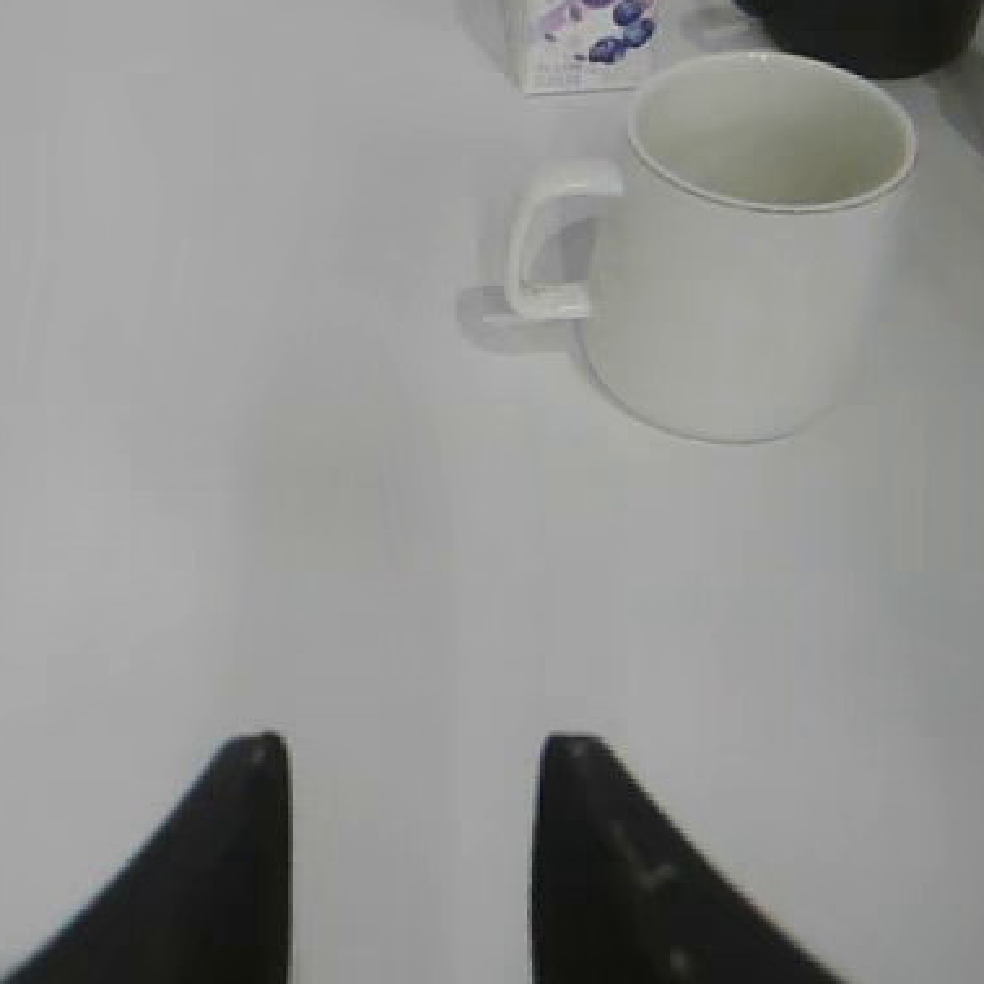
A grasp on the cup @ [728, 302] requires a jaw opening of about 9.9 cm.
The camera sees the cup @ [728, 302] at a depth of 36.2 cm.
